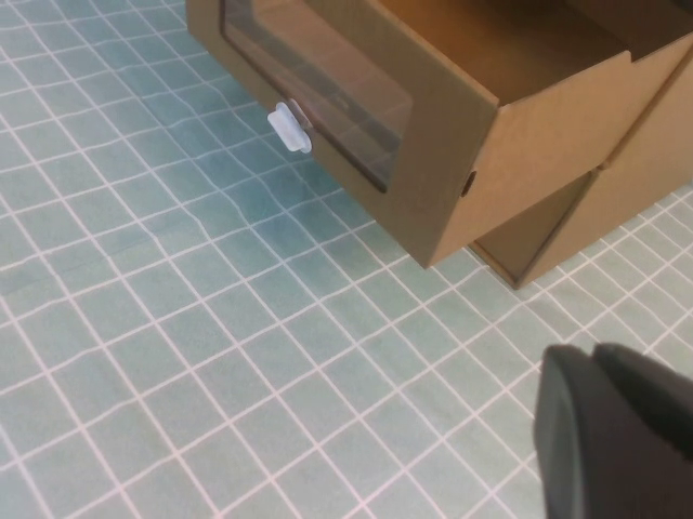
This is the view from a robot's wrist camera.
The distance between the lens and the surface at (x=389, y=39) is 32.1 cm.
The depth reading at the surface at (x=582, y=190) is 48.3 cm.
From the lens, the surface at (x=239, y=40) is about 46.3 cm away.
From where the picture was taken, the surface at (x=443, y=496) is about 44.8 cm away.
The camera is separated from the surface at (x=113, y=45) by 69.6 cm.
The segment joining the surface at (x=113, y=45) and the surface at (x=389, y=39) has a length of 47.4 cm.
